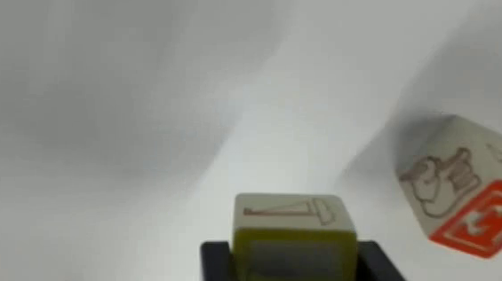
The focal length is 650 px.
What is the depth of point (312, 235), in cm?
15.9
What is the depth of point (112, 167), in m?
0.21
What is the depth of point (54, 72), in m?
0.18
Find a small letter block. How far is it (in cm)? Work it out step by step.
Position in the image: (293, 275)
Endpoints: (235, 265), (355, 268)
Apparent size = sqrt((355 - 235)^2 + (268 - 265)^2) = 120 px
Real size ≈ 2.9 cm
Depth = focal length * real size / apparent size = 650 * 2.9 / 120 = 15.7 cm
